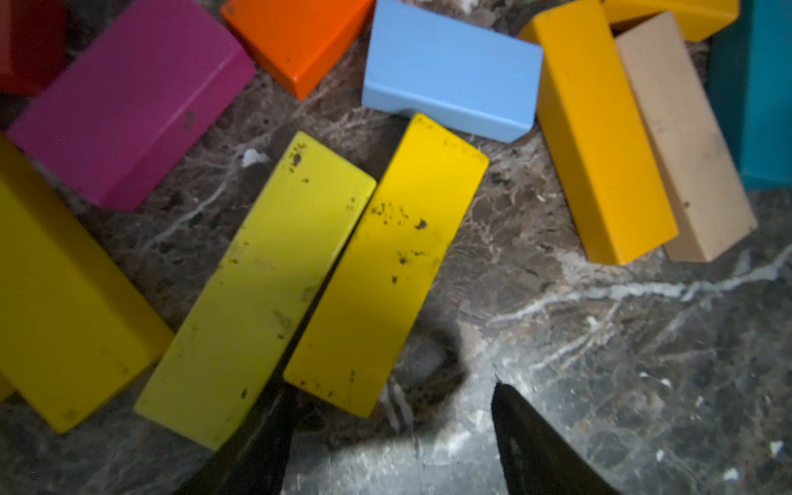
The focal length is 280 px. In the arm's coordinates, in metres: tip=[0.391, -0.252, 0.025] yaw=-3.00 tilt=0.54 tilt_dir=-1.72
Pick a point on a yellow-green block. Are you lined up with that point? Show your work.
Yellow-green block: pixel (257, 291)
Where the gripper would land: (385, 386)
Gap right in the image ≈ -0.041 m
Gap up in the image ≈ 0.035 m
Image right, in the arm's axes = (cos(yaw), sin(yaw)) = (cos(-3.00), sin(-3.00)) = (-0.990, -0.141)
Image up, in the arm's axes = (-sin(yaw), cos(yaw)) = (0.141, -0.990)
Move = gap right × image right + gap up × image up = -0.041 × (-0.990, -0.141) + 0.035 × (0.141, -0.990) = (0.046, -0.029) m
Goal = tip + move = (0.391, -0.252) + (0.046, -0.029) = (0.437, -0.281) m
Distance to move = √(0.046² + (-0.029)²) = 0.054 m
Lined up (within 0.02 m)? 0.054 ≥ 0.02, so no
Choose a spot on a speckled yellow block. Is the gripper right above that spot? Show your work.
Speckled yellow block: pixel (386, 265)
Where the gripper would land: (385, 386)
Gap right in the image ≈ -0.002 m
Gap up in the image ≈ 0.042 m
Image right, in the arm's axes = (cos(yaw), sin(yaw)) = (cos(-3.00), sin(-3.00)) = (-0.990, -0.141)
Image up, in the arm's axes = (-sin(yaw), cos(yaw)) = (0.141, -0.990)
Move = gap right × image right + gap up × image up = -0.002 × (-0.990, -0.141) + 0.042 × (0.141, -0.990) = (0.008, -0.041) m
Goal = tip + move = (0.391, -0.252) + (0.008, -0.041) = (0.399, -0.293) m
Distance to move = √(0.008² + (-0.041)²) = 0.042 m
Lined up (within 0.02 m)? 0.042 ≥ 0.02, so no
